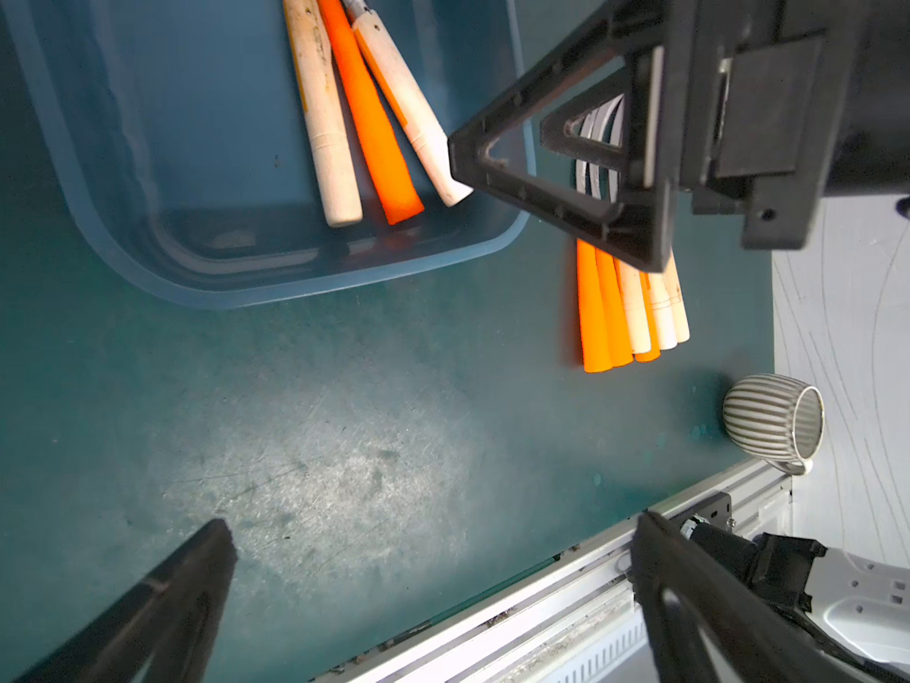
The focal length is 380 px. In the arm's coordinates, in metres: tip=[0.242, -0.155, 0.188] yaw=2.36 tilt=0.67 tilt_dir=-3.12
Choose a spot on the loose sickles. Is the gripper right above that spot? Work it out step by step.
Loose sickles: at (624, 313)
Where the gripper would land: (290, 414)
Offset right in the image ≈ 0.316 m
Offset up in the image ≈ 0.067 m
Image right, in the arm's axes = (cos(yaw), sin(yaw)) = (cos(2.36), sin(2.36)) = (-0.710, 0.704)
Image up, in the arm's axes = (-sin(yaw), cos(yaw)) = (-0.704, -0.710)
Move = offset right · image right + offset up · image up = 0.316 · (-0.710, 0.704) + 0.067 · (-0.704, -0.710) = (-0.272, 0.175) m
Target = tip + move = (0.242, -0.155) + (-0.272, 0.175) = (-0.030, 0.020) m
Distance to move = √((-0.272)² + 0.175²) = 0.323 m
Lined up (within 0.02 m)? 0.323 ≥ 0.02, so no
